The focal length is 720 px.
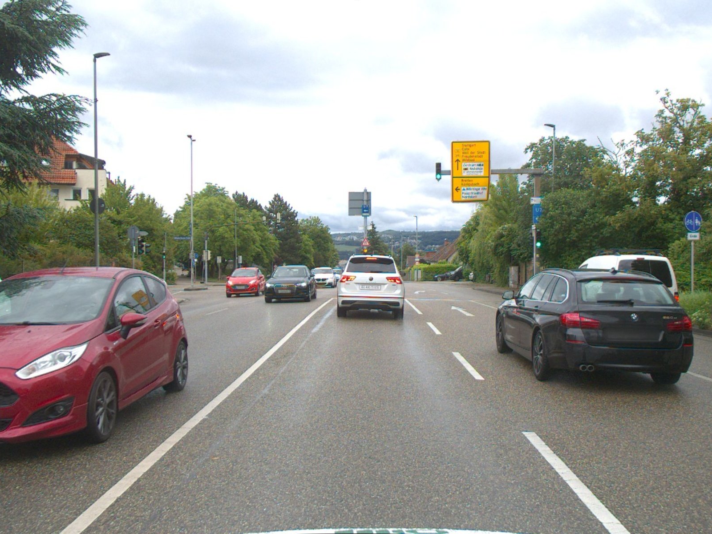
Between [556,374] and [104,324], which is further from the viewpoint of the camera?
[556,374]

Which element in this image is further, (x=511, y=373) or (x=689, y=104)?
(x=689, y=104)

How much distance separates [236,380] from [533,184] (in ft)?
106

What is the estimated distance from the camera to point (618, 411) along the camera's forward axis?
774cm

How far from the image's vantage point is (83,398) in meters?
6.15

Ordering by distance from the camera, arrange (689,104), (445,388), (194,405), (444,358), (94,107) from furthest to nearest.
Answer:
1. (689,104)
2. (94,107)
3. (444,358)
4. (445,388)
5. (194,405)

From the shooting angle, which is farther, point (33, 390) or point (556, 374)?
point (556, 374)

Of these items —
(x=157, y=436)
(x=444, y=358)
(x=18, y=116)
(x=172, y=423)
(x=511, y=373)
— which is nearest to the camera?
(x=157, y=436)

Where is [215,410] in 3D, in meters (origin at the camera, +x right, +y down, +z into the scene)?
(-1.47, 1.43, 7.48)

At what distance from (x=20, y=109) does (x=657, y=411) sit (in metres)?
19.7

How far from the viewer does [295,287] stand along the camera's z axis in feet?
93.4

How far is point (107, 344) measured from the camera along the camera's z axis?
6.63 metres

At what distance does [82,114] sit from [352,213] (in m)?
41.3

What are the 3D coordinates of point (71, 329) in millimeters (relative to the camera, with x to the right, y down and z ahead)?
(-2609, 547, 6593)

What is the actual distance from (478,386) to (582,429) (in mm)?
2324

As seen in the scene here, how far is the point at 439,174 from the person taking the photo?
36579 mm

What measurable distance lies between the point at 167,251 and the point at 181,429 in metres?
60.4

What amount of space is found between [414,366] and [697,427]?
4.36m

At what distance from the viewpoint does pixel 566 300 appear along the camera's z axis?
908 centimetres

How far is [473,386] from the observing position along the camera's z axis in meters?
8.99

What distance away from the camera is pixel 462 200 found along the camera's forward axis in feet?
120

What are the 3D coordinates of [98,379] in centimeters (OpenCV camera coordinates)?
(-225, 93, 626)

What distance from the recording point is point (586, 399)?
837cm
